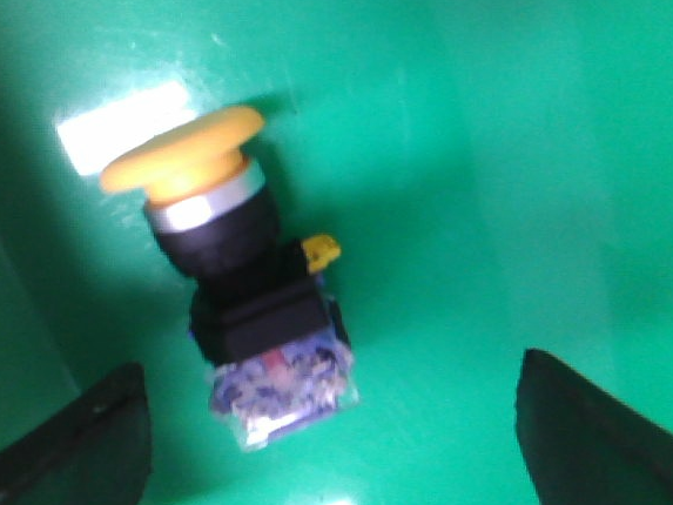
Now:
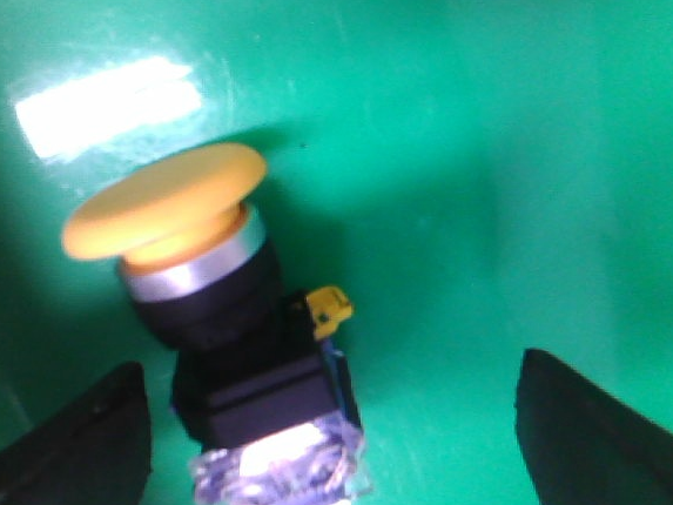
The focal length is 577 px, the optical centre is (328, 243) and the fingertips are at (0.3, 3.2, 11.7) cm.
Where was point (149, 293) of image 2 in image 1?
[170, 223]
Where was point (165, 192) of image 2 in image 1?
[182, 137]
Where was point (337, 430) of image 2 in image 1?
[329, 347]
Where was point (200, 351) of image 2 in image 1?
[212, 276]
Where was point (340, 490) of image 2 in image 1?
[333, 403]
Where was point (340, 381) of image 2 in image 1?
[331, 310]
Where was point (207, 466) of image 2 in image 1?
[220, 379]
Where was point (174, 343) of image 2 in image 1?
[190, 271]
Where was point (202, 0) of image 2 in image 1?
out of view
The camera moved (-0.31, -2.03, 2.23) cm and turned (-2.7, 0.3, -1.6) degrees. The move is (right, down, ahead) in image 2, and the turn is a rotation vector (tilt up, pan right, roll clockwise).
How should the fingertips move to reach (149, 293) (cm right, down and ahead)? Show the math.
Match in image 1: (170, 223)
Lens distortion: small
With the camera's turn undone = (170, 223) rotated by (2.7, -0.3, 1.6) degrees = (167, 191)
Disparity in y = 191 - 293 = -102 px
Pixels from centre = 191 - 243 = -52 px
Depth = (focal length * move down - pixels from centre * move ahead) / disparity = (577 * (-2.03) - (-52) * 2.23) / (-102) = (-1171.31 - (-115.96)) / (-102) = -1055.35 / (-102) = 10.3 cm
Right of the camera = (x - centre x) * depth / focal length = (149 - 328) * 10.3 / 577 = -3.2 cm
Down from the camera = (y - centre y) * depth / focal length = (293 - 243) * 10.3 / 577 = 0.9 cm
From the fingertips = (right, down, depth) - fingertips = (-3.2, 0.9, 10.3) - (0.3, 3.2, 11.7) = (-3.5, -2.3, -1.4) cm
If I closed now, would that point be between the fingertips? no
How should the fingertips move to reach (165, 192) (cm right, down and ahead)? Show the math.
Match in image 1: (182, 137)
Lens distortion: small
With the camera's turn undone = (182, 137) rotated by (2.7, -0.3, 1.6) degrees = (181, 104)
Disparity in y = 104 - 192 = -88 px
Pixels from centre = 104 - 243 = -139 px
Depth = (focal length * move down - pixels from centre * move ahead) / disparity = (577 * (-2.03) - (-139) * 2.23) / (-88) = (-1171.31 - (-309.97)) / (-88) = -861.34 / (-88) = 9.8 cm
Right of the camera = (x - centre x) * depth / focal length = (165 - 328) * 9.8 / 577 = -2.8 cm
Down from the camera = (y - centre y) * depth / focal length = (192 - 243) * 9.8 / 577 = -0.9 cm
From the fingertips = (right, down, depth) - fingertips = (-2.8, -0.9, 9.8) - (0.3, 3.2, 11.7) = (-3.1, -4.1, -1.9) cm
If I closed now, would that point be between the fingertips? no
